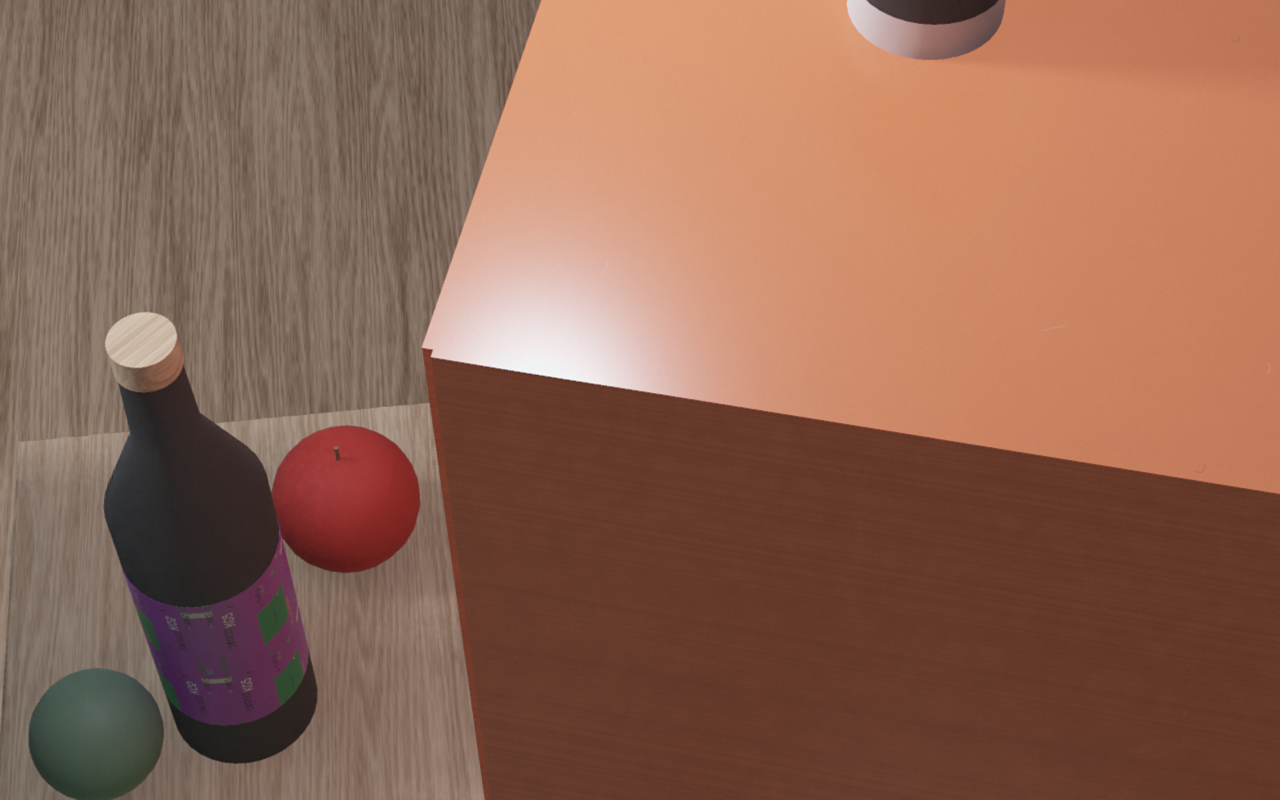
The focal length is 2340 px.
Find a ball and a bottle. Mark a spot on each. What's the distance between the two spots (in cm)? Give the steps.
Ball: at (96, 734), depth ≈ 114.6 cm
Bottle: at (204, 560), depth ≈ 105.8 cm
Gap across the image ≈ 11.5 cm
Depth gap = 114.6 - 105.8 = 8.8 cm
Distance = √(gap across the image² + depth gap²) = √(11.5² + 8.8²) = 14.5 cm
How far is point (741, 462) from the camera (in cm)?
66.4
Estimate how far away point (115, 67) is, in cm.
267.2
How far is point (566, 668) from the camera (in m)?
0.78
